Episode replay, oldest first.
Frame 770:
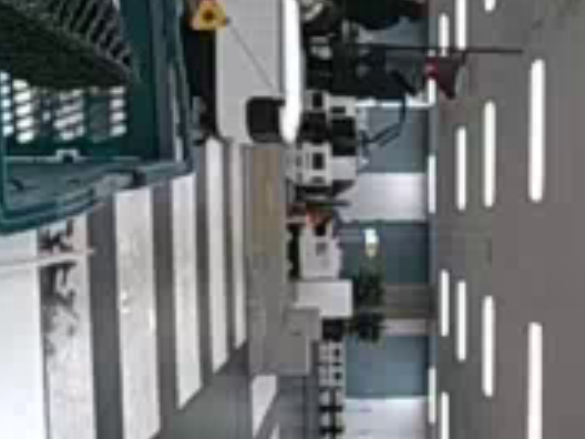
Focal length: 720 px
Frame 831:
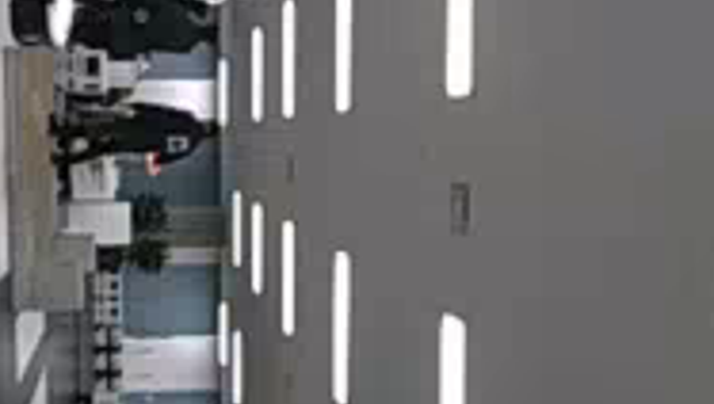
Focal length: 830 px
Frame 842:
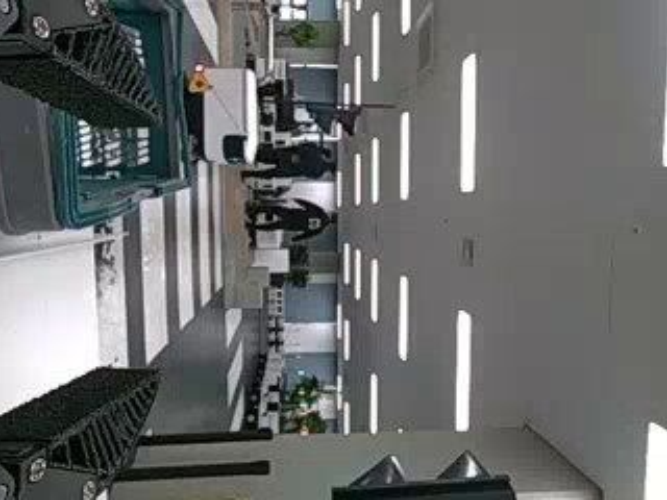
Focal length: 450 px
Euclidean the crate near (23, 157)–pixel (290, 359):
12.6 m
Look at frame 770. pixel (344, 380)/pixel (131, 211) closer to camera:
Pixel (131, 211)
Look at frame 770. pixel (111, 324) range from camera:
3.1 m
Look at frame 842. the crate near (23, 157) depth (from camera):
0.2 m
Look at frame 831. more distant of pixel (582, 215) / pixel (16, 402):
Pixel (16, 402)
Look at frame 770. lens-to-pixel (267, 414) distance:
7.9 m
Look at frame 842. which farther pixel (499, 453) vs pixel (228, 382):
Pixel (228, 382)
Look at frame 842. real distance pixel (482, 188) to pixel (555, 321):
1.5 m
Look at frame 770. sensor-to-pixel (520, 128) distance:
7.1 m
